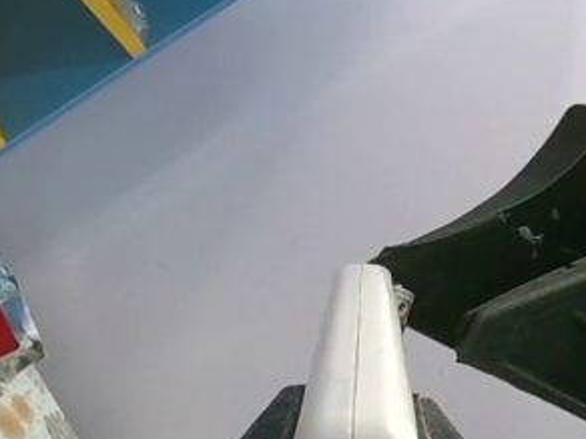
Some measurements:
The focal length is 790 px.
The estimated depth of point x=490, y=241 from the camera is 10 in.
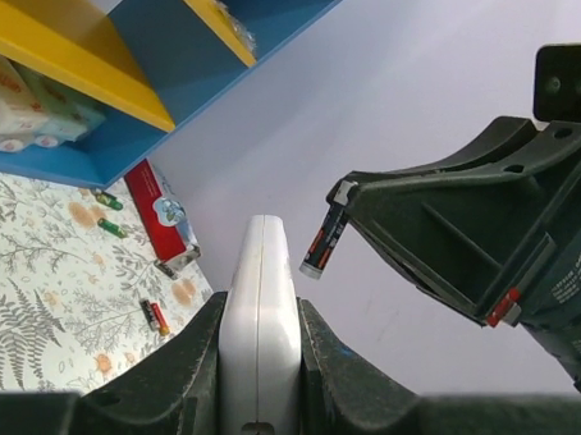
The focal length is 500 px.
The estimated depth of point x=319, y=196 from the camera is 33 in.
